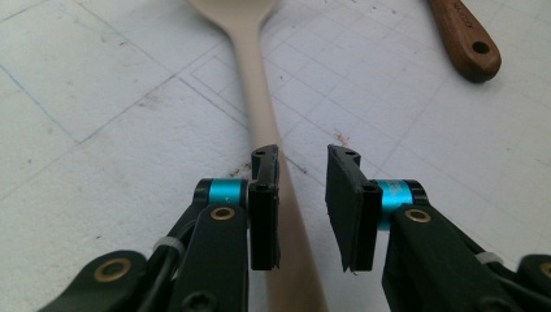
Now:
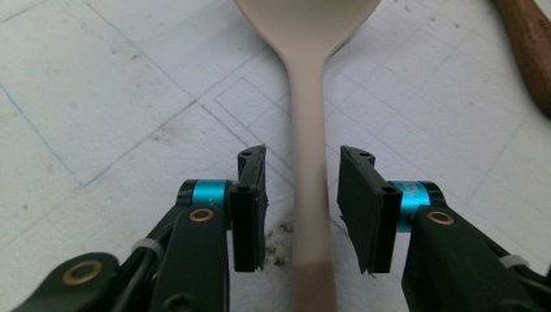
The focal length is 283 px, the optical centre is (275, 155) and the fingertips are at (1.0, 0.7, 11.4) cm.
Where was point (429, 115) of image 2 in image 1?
[369, 78]
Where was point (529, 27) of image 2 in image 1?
[447, 9]
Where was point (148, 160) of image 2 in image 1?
[135, 121]
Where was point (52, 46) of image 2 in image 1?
[49, 37]
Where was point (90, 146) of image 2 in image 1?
[84, 113]
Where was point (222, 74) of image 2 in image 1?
[197, 54]
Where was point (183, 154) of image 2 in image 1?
[165, 115]
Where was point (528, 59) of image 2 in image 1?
[446, 32]
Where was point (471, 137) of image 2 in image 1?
[403, 93]
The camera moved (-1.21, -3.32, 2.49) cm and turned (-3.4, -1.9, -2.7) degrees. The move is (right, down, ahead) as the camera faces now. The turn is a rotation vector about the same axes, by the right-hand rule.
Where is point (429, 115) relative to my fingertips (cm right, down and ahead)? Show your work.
In image 1: (369, 78)
Lens distortion: small
Without the rotation = (369, 78) rotated by (3.4, 1.9, 2.7) degrees = (385, 64)
Parallax in y = 64 - 115 = -51 px
Pixels from centre = 64 - 155 = -91 px
Depth = (focal length * move down - pixels from centre * move ahead) / parallax = (283 * (-3.32) - (-91) * 2.49) / (-51) = (-939.56 - (-226.59)) / (-51) = -712.97 / (-51) = 14.0 cm
Right of the camera = (x - centre x) * depth / focal length = (429 - 275) * 14.0 / 283 = 7.6 cm
Down from the camera = (y - centre y) * depth / focal length = (115 - 155) * 14.0 / 283 = -2.0 cm
Offset = (right, down, depth) - fingertips = (7.6, -2.0, 14.0) - (1.0, 0.7, 11.4) = (6.6, -2.7, 2.6) cm
Would closing now pinch that exact spot? no
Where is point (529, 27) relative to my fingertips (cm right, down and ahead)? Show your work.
In image 1: (447, 9)
Lens distortion: small
Without the rotation = (447, 9) rotated by (3.4, 1.9, 2.7) degrees = (474, -7)
Parallax in x = 474 - 529 = -55 px
Pixels from centre = 474 - 275 = 199 px
Depth = (focal length * move right - pixels from centre * move ahead) / parallax = (283 * (-1.21) - 199 * 2.49) / (-55) = (-342.43 - 495.51) / (-55) = -837.94 / (-55) = 15.2 cm
Right of the camera = (x - centre x) * depth / focal length = (529 - 275) * 15.2 / 283 = 13.6 cm
Down from the camera = (y - centre y) * depth / focal length = (27 - 155) * 15.2 / 283 = -6.9 cm
Offset = (right, down, depth) - fingertips = (13.6, -6.9, 15.2) - (1.0, 0.7, 11.4) = (12.6, -7.6, 3.8) cm
Would closing now pinch that exact spot? no
